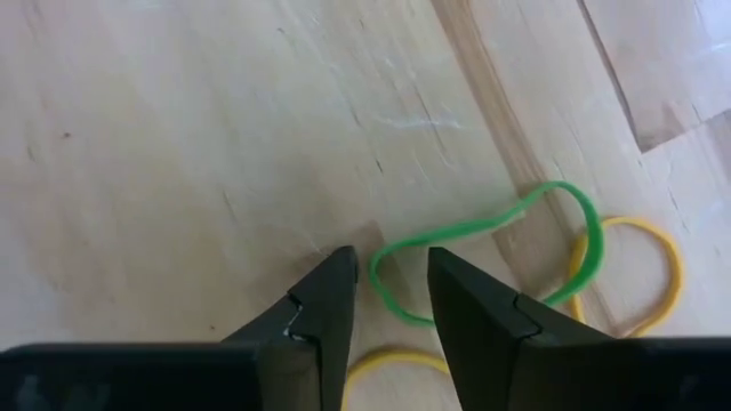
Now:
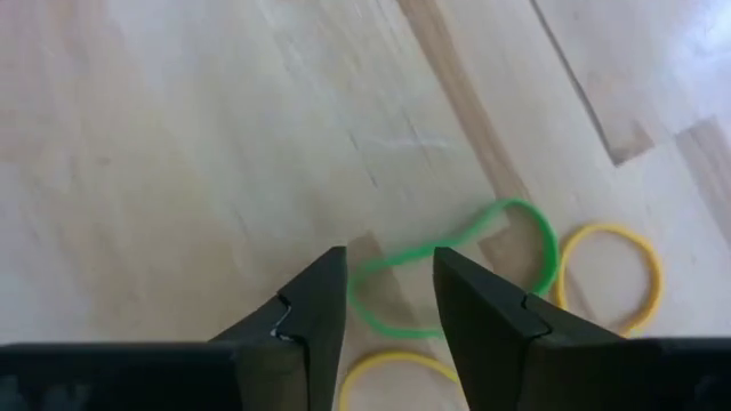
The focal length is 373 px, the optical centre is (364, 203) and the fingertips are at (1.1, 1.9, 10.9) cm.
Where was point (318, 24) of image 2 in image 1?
out of view
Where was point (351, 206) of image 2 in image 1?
[353, 191]
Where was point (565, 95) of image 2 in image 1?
[595, 72]
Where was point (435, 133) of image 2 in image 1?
[449, 111]
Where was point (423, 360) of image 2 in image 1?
[428, 360]
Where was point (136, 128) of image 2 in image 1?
[105, 96]
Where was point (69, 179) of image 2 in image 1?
[25, 153]
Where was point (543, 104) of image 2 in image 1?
[568, 80]
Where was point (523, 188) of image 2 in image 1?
[542, 175]
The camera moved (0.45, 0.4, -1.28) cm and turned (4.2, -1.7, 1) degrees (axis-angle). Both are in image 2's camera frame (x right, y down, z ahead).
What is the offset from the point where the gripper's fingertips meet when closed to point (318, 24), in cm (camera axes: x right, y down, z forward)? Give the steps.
Match in image 1: out of view, so can't triangulate
Estimated depth ~ 12.5 cm
Right of the camera = (x - centre x) * depth / focal length = (318 - 364) * 12.5 / 373 = -1.5 cm
Down from the camera = (y - centre y) * depth / focal length = (24 - 203) * 12.5 / 373 = -6.0 cm
Offset = (right, down, depth) - fingertips = (-1.5, -6.0, 12.5) - (1.1, 1.9, 10.9) = (-2.6, -7.9, 1.6) cm
If I closed now, would that point be between the fingertips? no
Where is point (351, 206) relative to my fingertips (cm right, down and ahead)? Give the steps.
Match in image 1: (353, 191)
Lens distortion: small
With the camera's turn undone = (353, 191) rotated by (-4.2, 1.7, -1) degrees = (364, 218)
Disparity in x = 364 - 351 = 13 px
Pixels from centre = 364 - 364 = 0 px
Depth = (focal length * move right - pixels from centre * move ahead) / disparity = (373 * 0.45 - 0 * (-1.28)) / 13 = (167.85 - 0) / 13 = 167.85 / 13 = 12.9 cm
Right of the camera = (x - centre x) * depth / focal length = (351 - 364) * 12.9 / 373 = -0.4 cm
Down from the camera = (y - centre y) * depth / focal length = (206 - 203) * 12.9 / 373 = 0.1 cm
Offset = (right, down, depth) - fingertips = (-0.4, 0.1, 12.9) - (1.1, 1.9, 10.9) = (-1.5, -1.8, 2.0) cm
If I closed now, would that point be between the fingertips? no
